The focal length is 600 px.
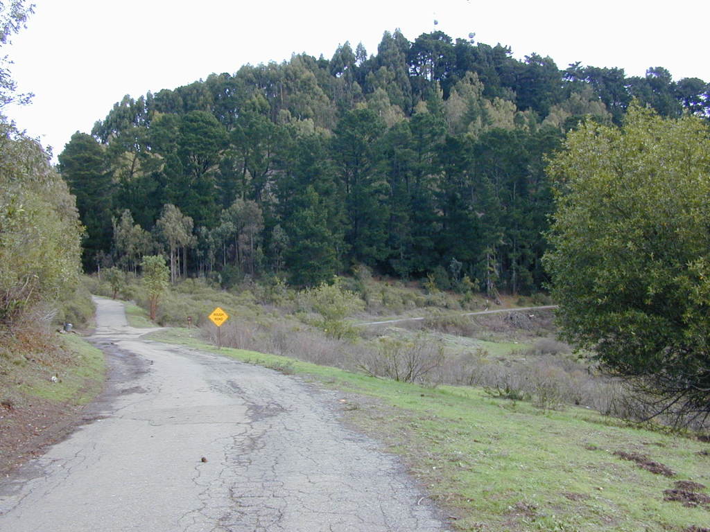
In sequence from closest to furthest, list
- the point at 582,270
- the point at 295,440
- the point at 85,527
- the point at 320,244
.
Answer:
1. the point at 85,527
2. the point at 295,440
3. the point at 582,270
4. the point at 320,244

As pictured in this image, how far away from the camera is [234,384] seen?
1519 cm

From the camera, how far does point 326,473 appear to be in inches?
277

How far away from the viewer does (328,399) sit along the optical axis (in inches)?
516

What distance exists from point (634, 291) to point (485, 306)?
183 ft

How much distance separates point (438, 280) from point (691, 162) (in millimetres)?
58181

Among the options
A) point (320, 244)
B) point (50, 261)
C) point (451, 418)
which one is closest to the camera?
point (451, 418)

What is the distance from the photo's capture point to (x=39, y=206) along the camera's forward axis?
20562mm

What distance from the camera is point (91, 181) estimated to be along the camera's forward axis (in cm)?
7006

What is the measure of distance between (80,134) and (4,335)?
6152 centimetres

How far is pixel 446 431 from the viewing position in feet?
31.0

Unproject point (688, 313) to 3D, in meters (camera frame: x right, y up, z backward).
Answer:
(6.75, -0.96, -12.09)

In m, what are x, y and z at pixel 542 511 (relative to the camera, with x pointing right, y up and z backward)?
(1.73, -2.27, -5.54)

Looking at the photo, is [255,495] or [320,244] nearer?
[255,495]

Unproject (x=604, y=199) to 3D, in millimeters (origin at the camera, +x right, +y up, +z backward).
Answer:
(5960, 1583, -14312)

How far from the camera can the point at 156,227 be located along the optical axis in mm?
66000

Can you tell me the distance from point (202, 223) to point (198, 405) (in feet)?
191

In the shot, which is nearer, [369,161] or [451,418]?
[451,418]

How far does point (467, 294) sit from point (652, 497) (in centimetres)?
6306

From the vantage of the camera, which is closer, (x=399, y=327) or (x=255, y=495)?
(x=255, y=495)

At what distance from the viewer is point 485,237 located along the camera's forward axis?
70438 millimetres

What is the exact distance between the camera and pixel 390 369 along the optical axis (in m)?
20.9

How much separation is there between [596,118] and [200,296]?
156 ft
